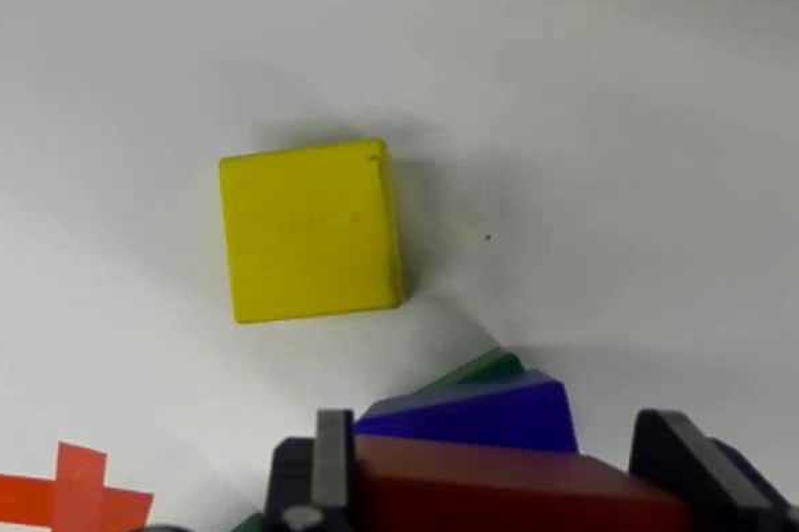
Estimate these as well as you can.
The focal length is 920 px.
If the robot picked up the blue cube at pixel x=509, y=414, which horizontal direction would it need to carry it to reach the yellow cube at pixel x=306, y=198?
Left.

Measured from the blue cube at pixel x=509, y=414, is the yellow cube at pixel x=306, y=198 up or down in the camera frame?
Up.

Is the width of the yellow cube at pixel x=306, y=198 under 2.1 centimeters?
No.

